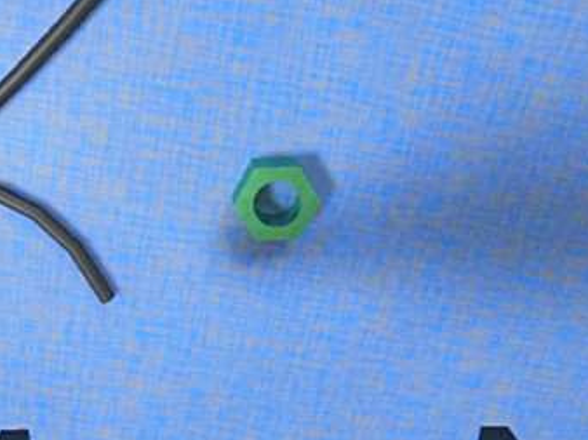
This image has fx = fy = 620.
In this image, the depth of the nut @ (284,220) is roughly 22 centimeters.
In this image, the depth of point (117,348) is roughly 24 centimeters.
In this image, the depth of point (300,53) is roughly 21 centimeters.
